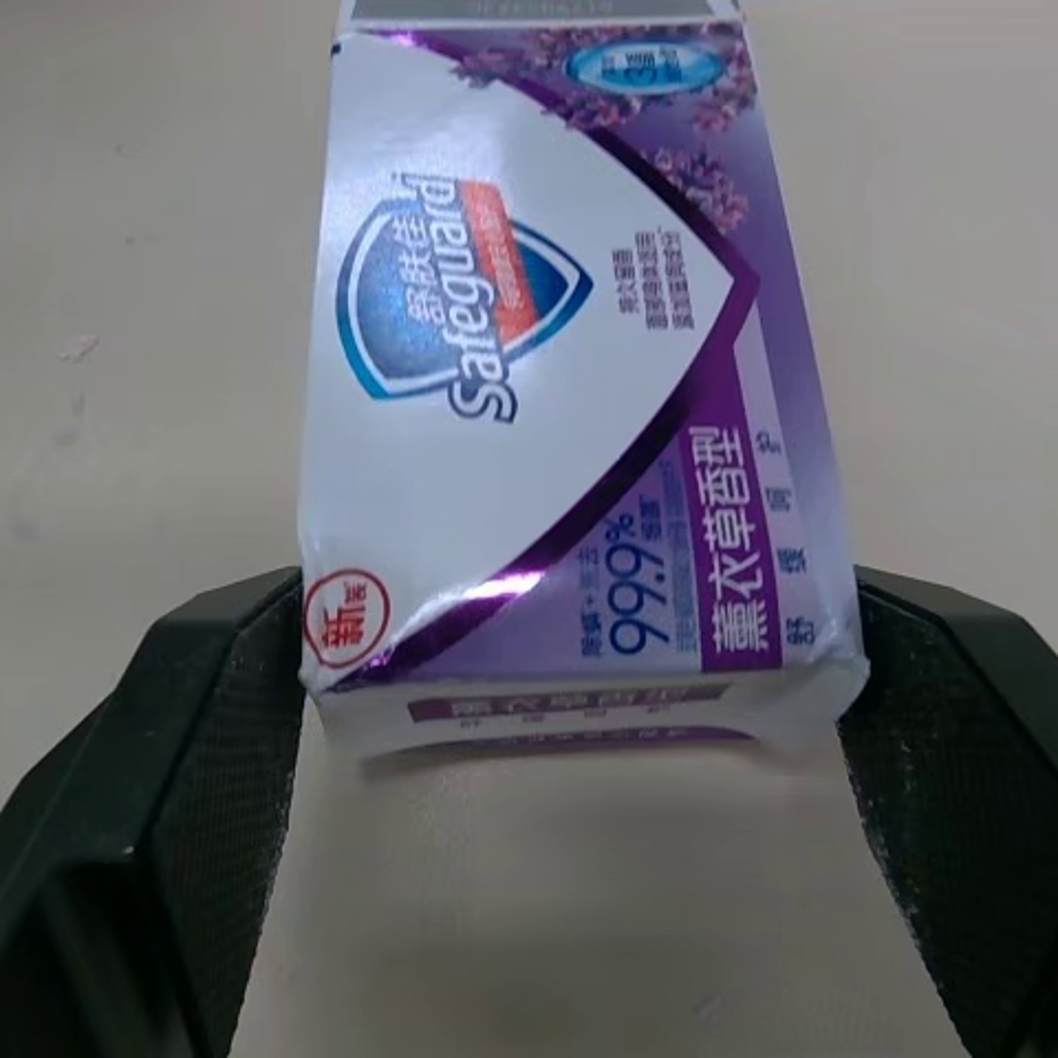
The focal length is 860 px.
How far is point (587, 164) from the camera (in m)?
0.105
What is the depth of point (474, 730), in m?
0.094
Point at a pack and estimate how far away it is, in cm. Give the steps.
Location: (567, 375)
Edges: (307, 381), (816, 367)
Span in pixels = sqrt((816 - 307)^2 + (381 - 367)^2) = 509 px
Physical span ≈ 5.5 cm
Depth = focal length * physical span / span in pixels = 860 * 5.5 / 509 = 9.3 cm
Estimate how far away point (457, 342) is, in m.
0.094
